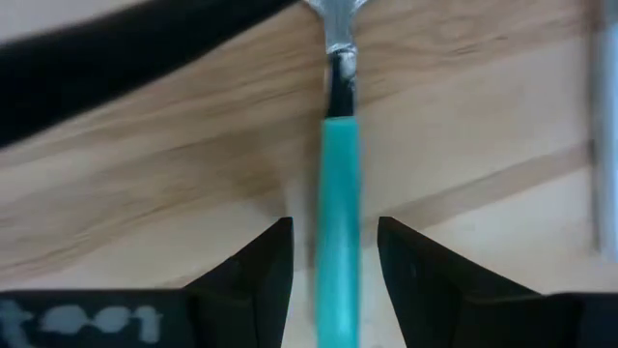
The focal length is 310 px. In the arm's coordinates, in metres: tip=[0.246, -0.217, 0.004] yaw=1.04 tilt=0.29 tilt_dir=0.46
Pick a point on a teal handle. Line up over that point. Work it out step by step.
Teal handle: pixel (337, 193)
Going straight down, the gripper lands at: (334, 219)
Offset right in the picture: about 0.001 m
Offset up in the picture: about 0.010 m
Picture right, in the arm's axes = (cos(yaw), sin(yaw)) = (cos(1.04), sin(1.04)) = (0.506, 0.862)
Picture up, in the arm's axes = (-sin(yaw), cos(yaw)) = (-0.862, 0.506)
Move = offset right * picture right + offset up * picture up = 0.001 * (0.506, 0.862) + 0.010 * (-0.862, 0.506) = (-0.008, 0.006) m
Target = tip + move = (0.246, -0.217) + (-0.008, 0.006) = (0.238, -0.211) m
Distance to move = sqrt((-0.008)^2 + 0.006^2) = 0.010 m
Lined up already (within 0.02 m)? 0.010 < 0.02, so yes
